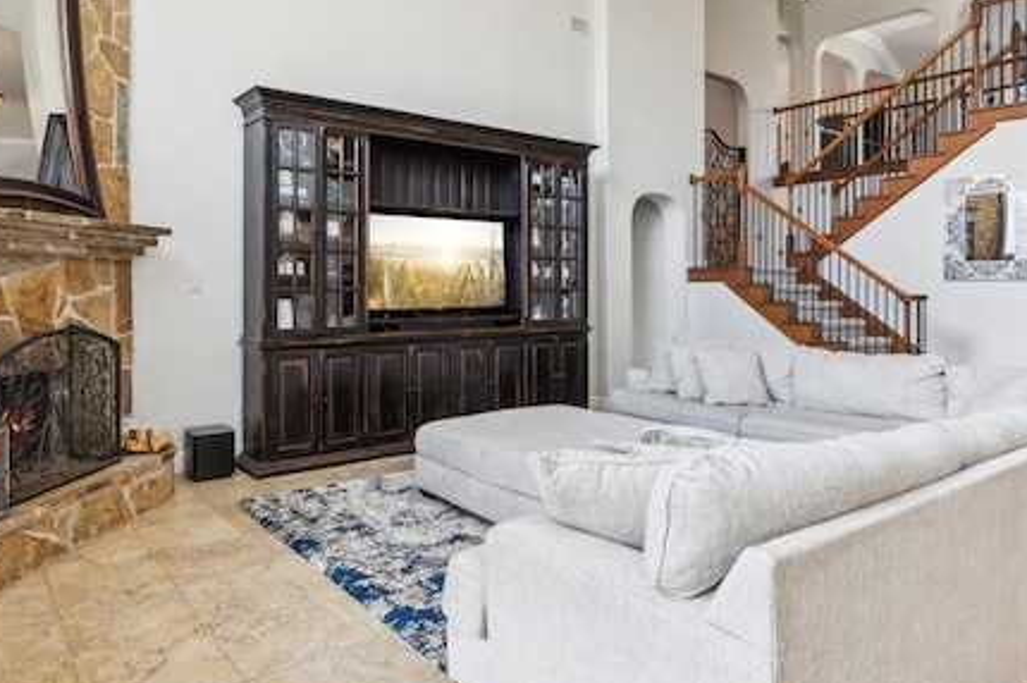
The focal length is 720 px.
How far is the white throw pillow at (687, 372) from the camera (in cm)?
498.4
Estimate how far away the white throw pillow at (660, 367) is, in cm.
516.8
